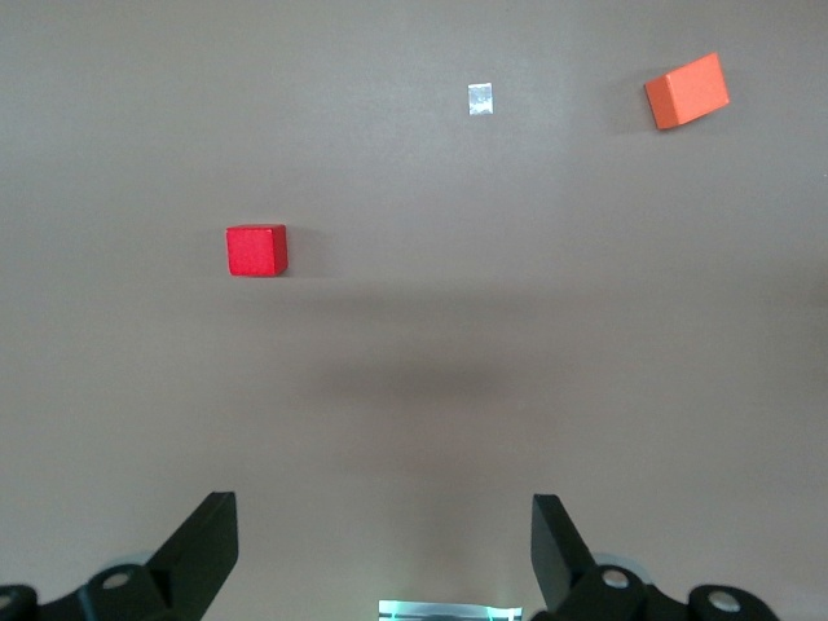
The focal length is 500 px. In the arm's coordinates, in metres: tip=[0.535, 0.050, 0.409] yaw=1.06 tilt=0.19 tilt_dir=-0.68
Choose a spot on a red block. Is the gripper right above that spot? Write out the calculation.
Red block: pixel (256, 246)
Where the gripper would land: (420, 271)
Error right in the image ≈ -0.165 m
Error up in the image ≈ 0.037 m
Image right, in the arm's axes = (cos(yaw), sin(yaw)) = (cos(1.06), sin(1.06)) = (0.489, 0.872)
Image up, in the arm's axes = (-sin(yaw), cos(yaw)) = (-0.872, 0.489)
Move = error right · image right + error up · image up = -0.165 · (0.489, 0.872) + 0.037 · (-0.872, 0.489) = (-0.113, -0.126) m
Goal = tip + move = (0.535, 0.050) + (-0.113, -0.126) = (0.422, -0.076) m
Distance to move = √((-0.113)² + (-0.126)²) = 0.169 m
Lined up (within 0.02 m)? 0.169 ≥ 0.02, so no
